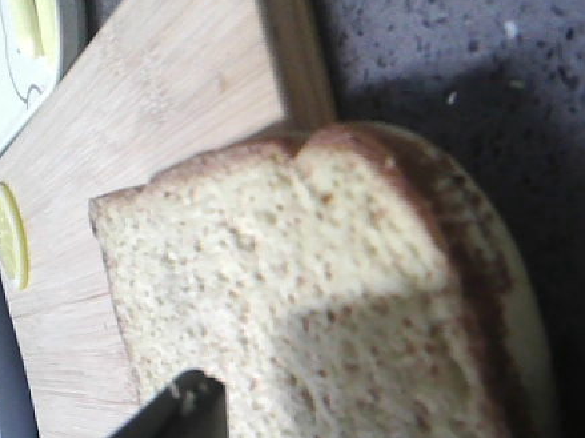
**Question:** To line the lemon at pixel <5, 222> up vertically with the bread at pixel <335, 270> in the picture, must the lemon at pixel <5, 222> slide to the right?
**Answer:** Yes

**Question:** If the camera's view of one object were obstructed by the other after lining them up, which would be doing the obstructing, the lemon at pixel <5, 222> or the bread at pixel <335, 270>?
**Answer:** The bread

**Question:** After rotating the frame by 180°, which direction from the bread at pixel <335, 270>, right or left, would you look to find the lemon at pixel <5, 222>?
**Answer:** Right

